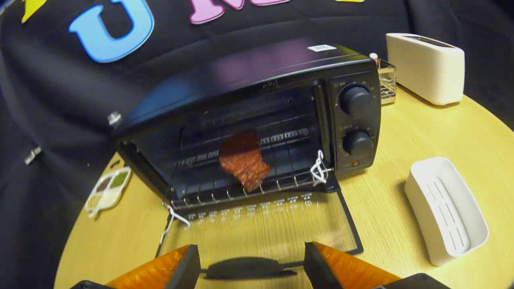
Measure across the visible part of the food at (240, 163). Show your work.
Real size ≈ 5.2 cm
Edges: (225, 171), (261, 154)
Size in pixels = √((261 - 225)² + (171 - 154)²) = 40 px
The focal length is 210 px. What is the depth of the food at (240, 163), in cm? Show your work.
Depth = focal length · real size / size in pixels = 210 · 5.2 / 40 = 27.3 cm
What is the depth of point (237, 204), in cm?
30.6
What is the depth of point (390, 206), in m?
0.236
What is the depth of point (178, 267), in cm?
10.8
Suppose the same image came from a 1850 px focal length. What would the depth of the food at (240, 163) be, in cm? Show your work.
Depth = focal length · real size / size in pixels = 1850 · 5.2 / 40 = 240.5 cm
